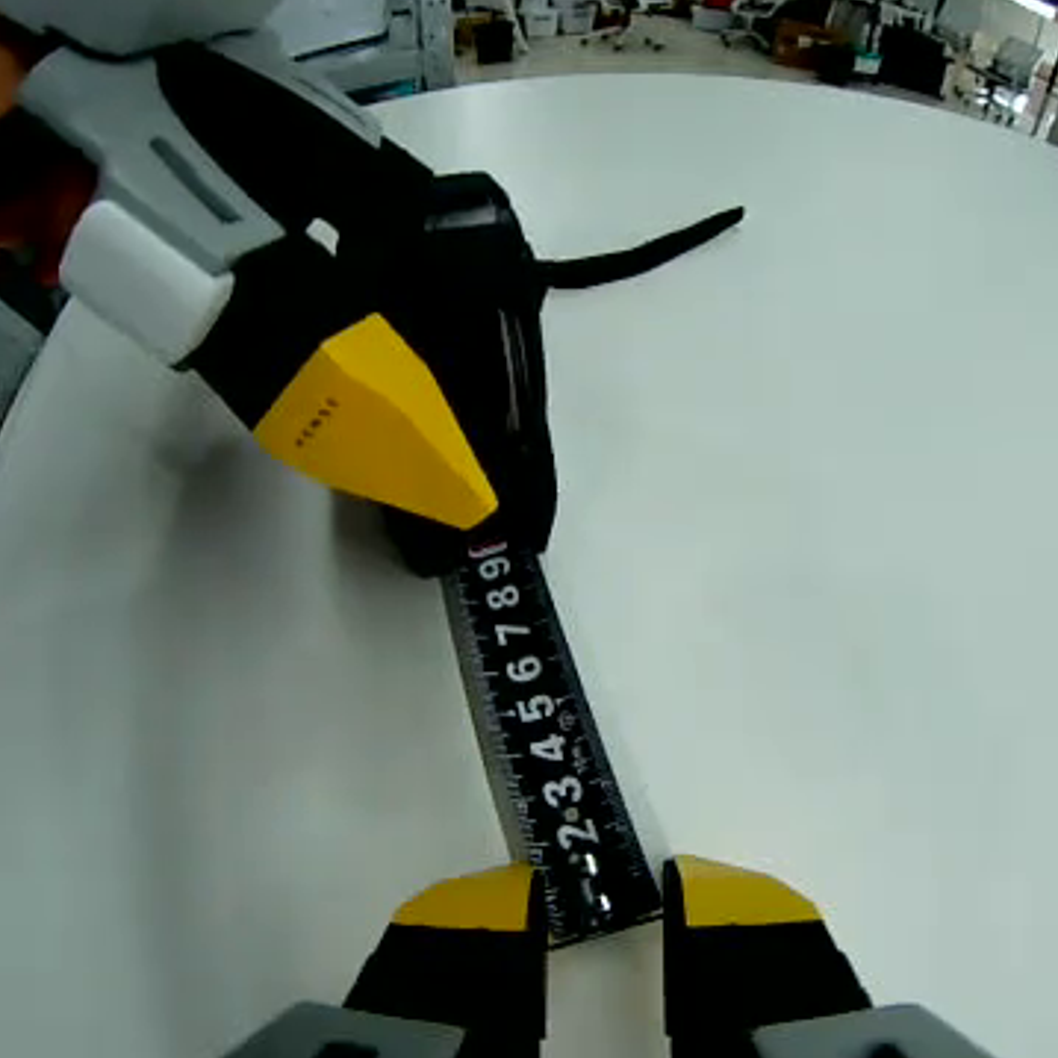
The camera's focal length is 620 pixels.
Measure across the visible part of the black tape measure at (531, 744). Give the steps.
Actual size ≈ 2.4 cm
Endpoints: (488, 761), (593, 722)
Size in the image = sqrt((593 - 488)^2 + (761 - 722)^2) = 112 px
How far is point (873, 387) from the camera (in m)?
0.21
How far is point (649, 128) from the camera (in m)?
0.36
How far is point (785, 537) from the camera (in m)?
0.17
